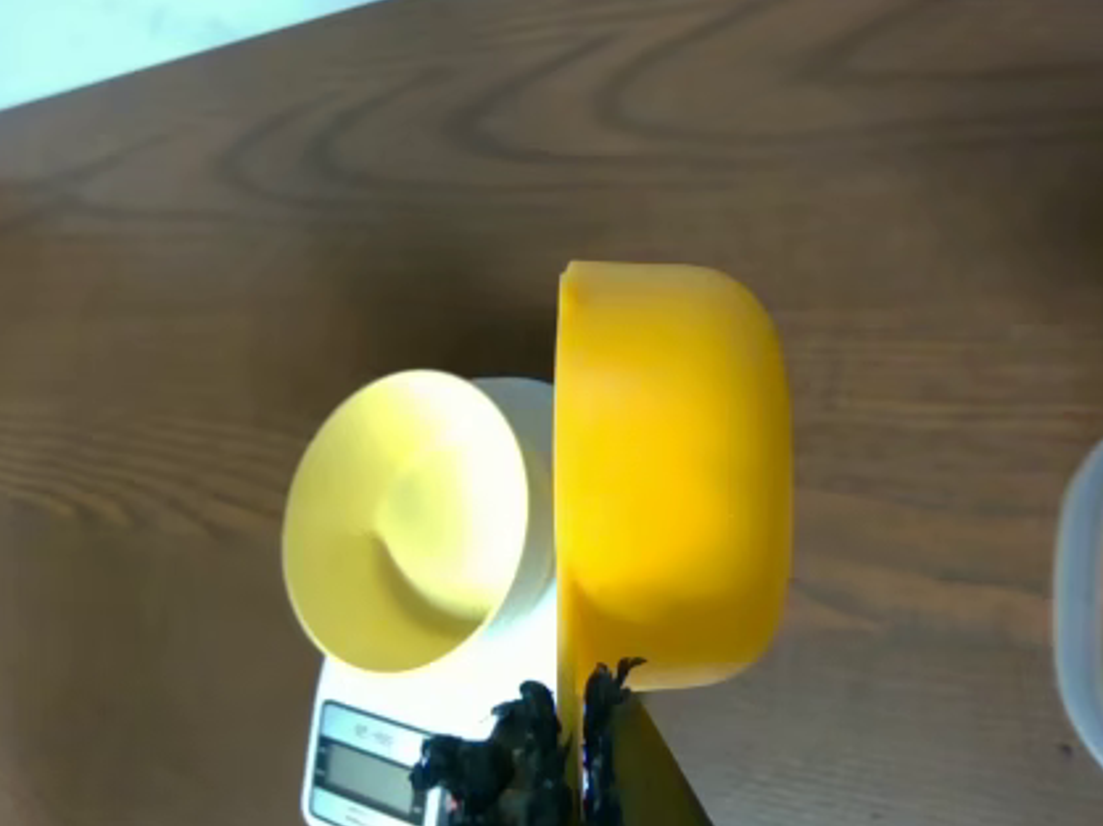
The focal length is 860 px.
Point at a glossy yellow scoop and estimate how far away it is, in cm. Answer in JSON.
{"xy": [671, 370], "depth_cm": 10.4}
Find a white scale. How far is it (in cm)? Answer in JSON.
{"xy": [378, 713], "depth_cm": 39.1}
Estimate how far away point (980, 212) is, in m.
0.336
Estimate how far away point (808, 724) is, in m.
0.322
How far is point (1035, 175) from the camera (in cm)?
32.9
